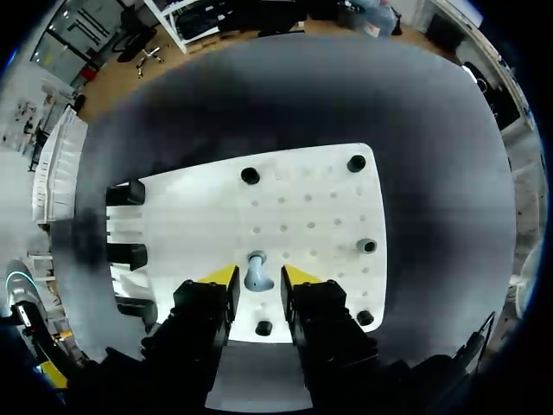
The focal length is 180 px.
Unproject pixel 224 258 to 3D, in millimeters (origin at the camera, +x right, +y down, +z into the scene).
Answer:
(-33, 45, 137)

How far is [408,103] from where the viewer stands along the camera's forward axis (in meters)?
0.13

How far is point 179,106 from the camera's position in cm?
17.7

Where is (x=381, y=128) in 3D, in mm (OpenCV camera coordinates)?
(105, -67, 133)

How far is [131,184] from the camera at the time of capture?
0.13 metres

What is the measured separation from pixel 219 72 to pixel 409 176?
23.3cm

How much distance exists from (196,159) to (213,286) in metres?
0.12

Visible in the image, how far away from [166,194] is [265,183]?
0.311ft

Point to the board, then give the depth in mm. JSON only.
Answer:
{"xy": [302, 199], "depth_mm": 133}

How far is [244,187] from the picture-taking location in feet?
0.47

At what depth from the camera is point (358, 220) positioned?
0.12 m

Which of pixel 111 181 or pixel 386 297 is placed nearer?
pixel 386 297

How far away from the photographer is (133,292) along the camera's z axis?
15.0 cm

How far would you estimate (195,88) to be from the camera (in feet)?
0.58

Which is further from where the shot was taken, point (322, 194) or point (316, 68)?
point (316, 68)

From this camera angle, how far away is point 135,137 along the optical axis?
0.612ft

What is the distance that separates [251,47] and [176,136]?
0.15 m

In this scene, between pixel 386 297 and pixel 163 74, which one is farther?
pixel 163 74

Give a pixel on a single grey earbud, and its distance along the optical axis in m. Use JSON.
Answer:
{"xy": [257, 273], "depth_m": 0.098}
